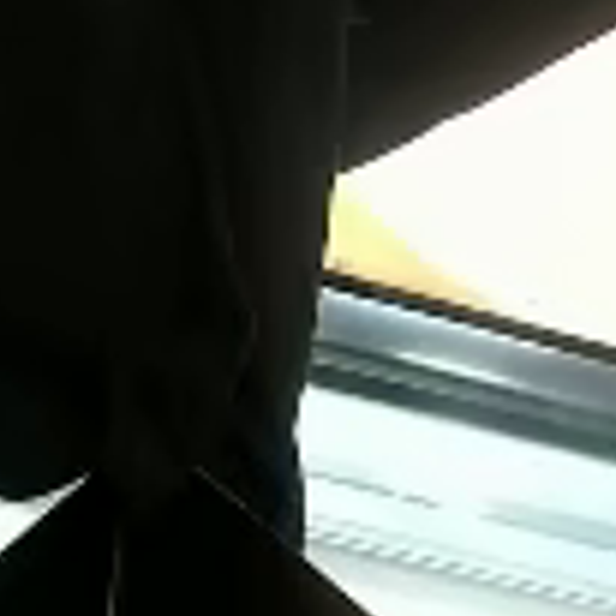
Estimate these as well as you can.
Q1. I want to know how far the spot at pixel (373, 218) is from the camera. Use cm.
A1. Around 30.6 centimeters.

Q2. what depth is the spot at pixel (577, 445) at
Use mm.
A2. Around 334 millimeters.

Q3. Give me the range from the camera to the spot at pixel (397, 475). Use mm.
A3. Around 333 millimeters.

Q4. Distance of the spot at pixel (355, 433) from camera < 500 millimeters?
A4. Yep.

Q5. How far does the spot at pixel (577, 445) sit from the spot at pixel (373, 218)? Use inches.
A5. Around 3.0 inches.

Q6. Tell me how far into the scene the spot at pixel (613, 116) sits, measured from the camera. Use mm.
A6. Around 299 millimeters.

